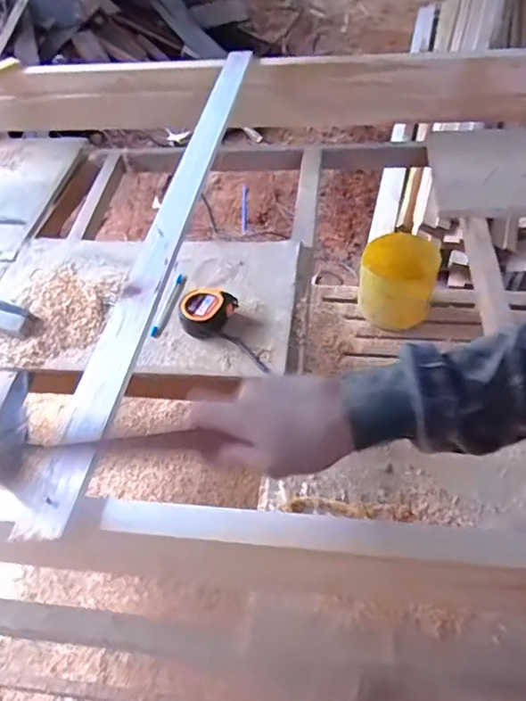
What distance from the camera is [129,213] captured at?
2.407m

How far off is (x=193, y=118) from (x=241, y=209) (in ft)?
3.720

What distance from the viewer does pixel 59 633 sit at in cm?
58.1

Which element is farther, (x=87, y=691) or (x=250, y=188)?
(x=250, y=188)

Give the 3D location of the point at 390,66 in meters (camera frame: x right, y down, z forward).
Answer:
(0.243, -0.539, 1.040)

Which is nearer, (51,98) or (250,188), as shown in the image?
(51,98)

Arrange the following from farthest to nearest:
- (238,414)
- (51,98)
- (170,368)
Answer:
1. (51,98)
2. (170,368)
3. (238,414)

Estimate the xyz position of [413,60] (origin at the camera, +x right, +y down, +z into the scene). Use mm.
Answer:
(279, -539, 1017)

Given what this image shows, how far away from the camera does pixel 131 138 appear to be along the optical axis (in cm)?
124.6

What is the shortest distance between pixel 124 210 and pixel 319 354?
1.559m

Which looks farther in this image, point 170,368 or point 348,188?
point 348,188

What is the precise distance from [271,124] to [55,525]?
3.303ft

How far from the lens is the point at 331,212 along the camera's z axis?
2.320m

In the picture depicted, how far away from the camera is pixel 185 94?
1.214 metres

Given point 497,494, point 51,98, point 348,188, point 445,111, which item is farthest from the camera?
point 348,188

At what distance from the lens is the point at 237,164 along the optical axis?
1.254m

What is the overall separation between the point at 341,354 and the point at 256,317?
0.411 metres

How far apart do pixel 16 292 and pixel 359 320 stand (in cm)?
73.9

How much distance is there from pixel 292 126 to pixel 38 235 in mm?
587

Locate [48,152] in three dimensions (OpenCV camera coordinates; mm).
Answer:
(-485, -449, 1239)

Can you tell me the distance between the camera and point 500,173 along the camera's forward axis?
103.1 cm

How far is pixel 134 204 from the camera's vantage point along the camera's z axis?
2.430 m

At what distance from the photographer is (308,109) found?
1168 mm
